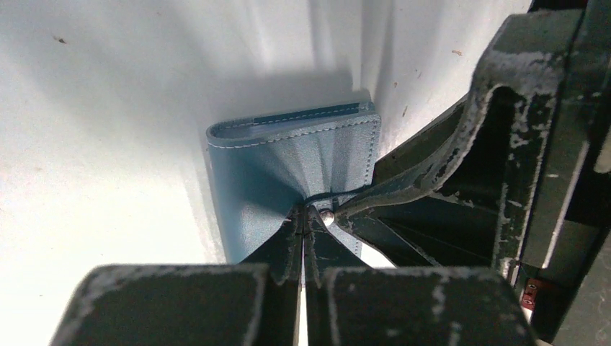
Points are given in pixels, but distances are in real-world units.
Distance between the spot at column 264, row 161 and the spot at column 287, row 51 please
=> About 4.4 centimetres
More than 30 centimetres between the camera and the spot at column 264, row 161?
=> No
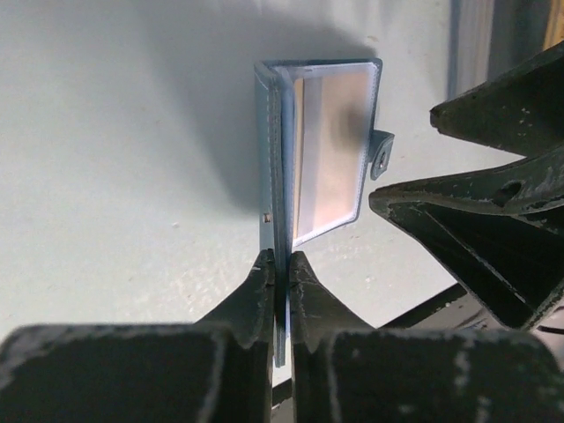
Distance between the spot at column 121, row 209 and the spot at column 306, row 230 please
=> About 10.0 centimetres
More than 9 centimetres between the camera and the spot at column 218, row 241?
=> Yes
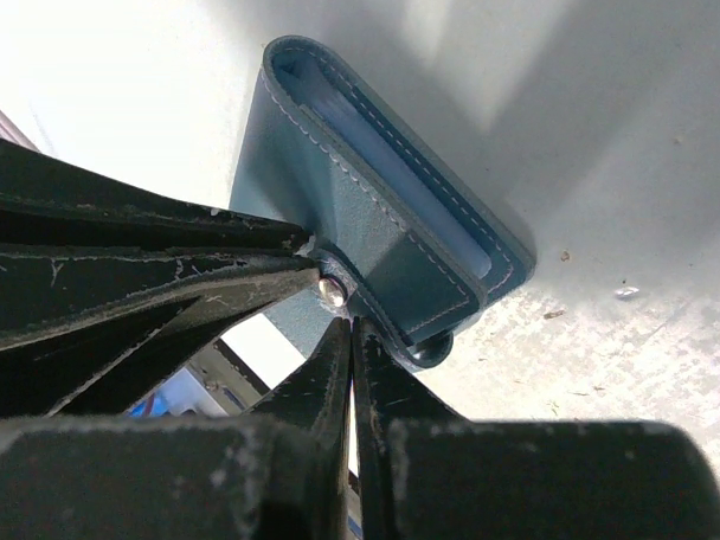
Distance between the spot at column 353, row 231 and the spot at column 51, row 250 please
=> About 6.5 centimetres
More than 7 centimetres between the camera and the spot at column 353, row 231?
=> Yes
